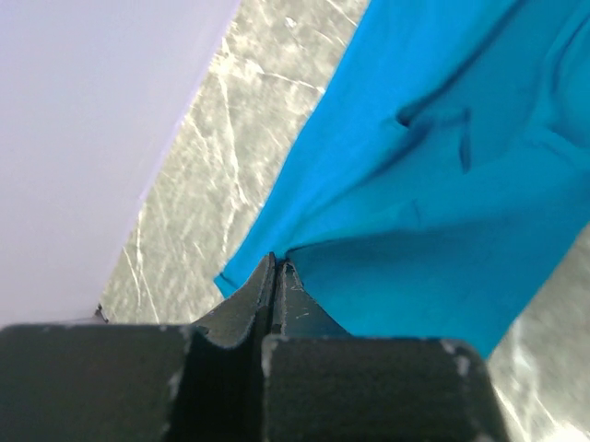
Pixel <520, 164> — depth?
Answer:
Approximately 239 mm.
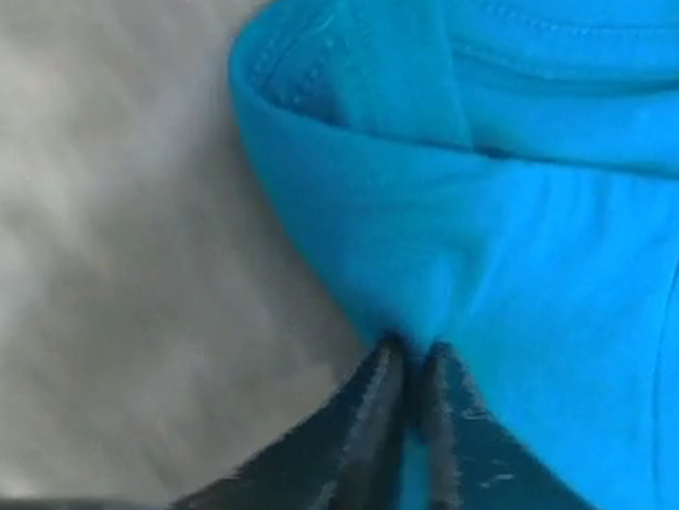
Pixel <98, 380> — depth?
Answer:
Approximately 141 mm.
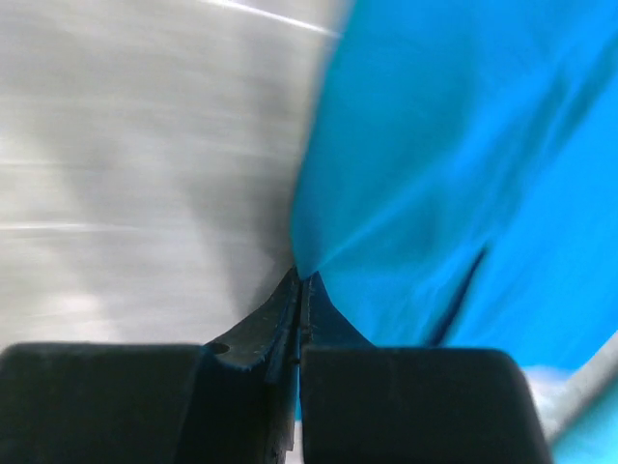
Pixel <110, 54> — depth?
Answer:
Approximately 94 mm.
